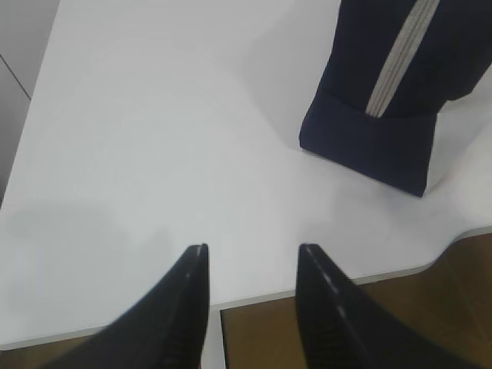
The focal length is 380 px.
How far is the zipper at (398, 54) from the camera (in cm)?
29.4
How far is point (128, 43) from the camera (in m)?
0.569
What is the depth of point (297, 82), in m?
0.494
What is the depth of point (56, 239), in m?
0.374
